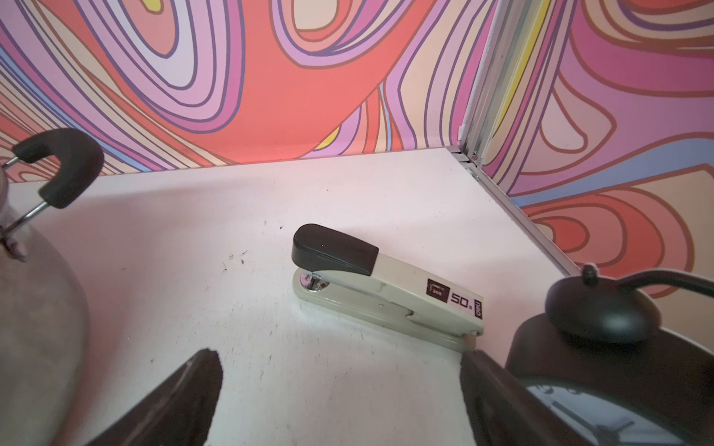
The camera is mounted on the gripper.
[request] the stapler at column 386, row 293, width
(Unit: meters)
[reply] Roughly 0.054 m.
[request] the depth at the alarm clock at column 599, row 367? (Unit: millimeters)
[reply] The depth is 107 mm.
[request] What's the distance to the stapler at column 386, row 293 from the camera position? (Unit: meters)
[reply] It's about 0.186 m away.
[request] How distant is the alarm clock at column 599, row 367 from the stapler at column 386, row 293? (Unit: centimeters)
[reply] I get 11.2 cm.
